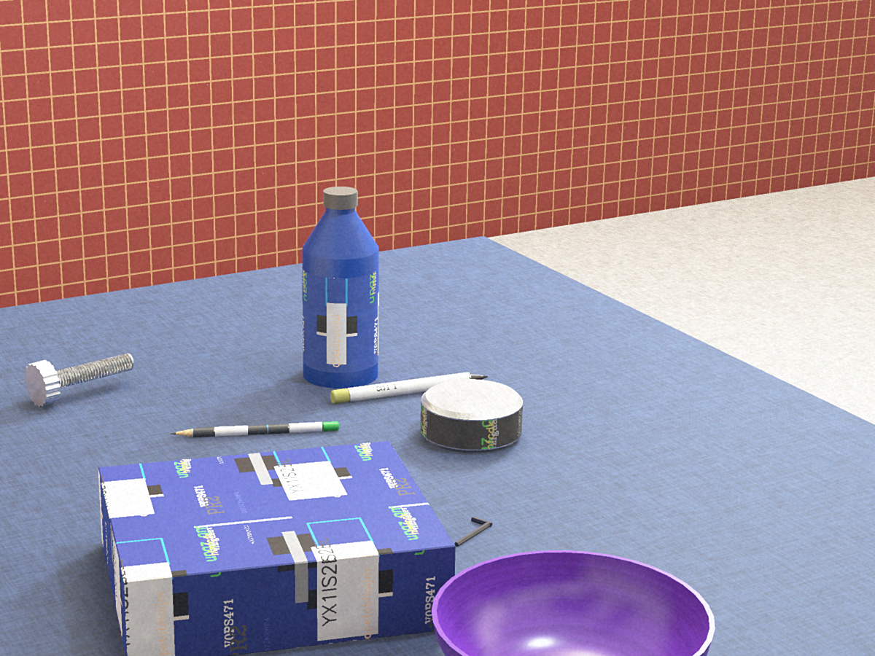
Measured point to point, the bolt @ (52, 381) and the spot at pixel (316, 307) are twenty-four centimetres apart.
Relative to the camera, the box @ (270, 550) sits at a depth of one hundred thirteen centimetres.
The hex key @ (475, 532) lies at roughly one hundred twenty-nine centimetres from the camera.
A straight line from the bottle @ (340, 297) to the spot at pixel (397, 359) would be thirteen centimetres long.
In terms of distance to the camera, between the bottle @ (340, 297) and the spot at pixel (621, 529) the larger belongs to the bottle @ (340, 297).
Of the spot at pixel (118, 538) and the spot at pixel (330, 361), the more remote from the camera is the spot at pixel (330, 361).
